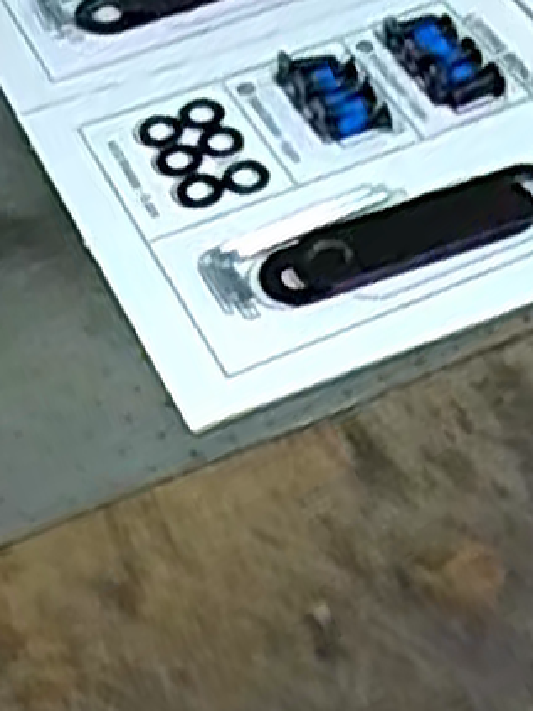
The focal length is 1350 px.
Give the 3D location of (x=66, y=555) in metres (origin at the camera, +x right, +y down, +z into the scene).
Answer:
(-0.068, 0.068, 0.453)

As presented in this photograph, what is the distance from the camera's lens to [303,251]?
1.723 feet

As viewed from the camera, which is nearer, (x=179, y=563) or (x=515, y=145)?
(x=179, y=563)

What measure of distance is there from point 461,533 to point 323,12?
0.28m

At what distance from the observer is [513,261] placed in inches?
20.45

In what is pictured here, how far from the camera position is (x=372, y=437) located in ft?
1.57

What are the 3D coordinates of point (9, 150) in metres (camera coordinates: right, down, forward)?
(-0.109, -0.086, 0.575)

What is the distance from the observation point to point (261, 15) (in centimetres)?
62.7

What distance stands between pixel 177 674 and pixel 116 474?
0.08m

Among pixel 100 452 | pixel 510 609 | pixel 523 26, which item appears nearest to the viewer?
pixel 510 609

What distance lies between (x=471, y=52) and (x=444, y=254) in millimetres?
108

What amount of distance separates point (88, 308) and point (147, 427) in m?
0.06

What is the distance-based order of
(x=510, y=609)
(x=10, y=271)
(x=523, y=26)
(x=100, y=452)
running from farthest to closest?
1. (x=523, y=26)
2. (x=10, y=271)
3. (x=100, y=452)
4. (x=510, y=609)

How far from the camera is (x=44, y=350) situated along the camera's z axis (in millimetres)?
506

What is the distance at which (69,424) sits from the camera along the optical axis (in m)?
0.48

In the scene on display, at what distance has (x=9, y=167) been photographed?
1.863 ft

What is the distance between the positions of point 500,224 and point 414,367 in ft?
0.25

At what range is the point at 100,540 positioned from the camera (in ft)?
1.49

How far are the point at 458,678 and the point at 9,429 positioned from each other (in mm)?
181

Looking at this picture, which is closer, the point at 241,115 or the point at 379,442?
the point at 379,442

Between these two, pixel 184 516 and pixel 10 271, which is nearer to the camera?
pixel 184 516

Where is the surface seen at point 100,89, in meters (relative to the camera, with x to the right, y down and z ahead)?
(-0.073, -0.116, 0.598)

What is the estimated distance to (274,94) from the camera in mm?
587
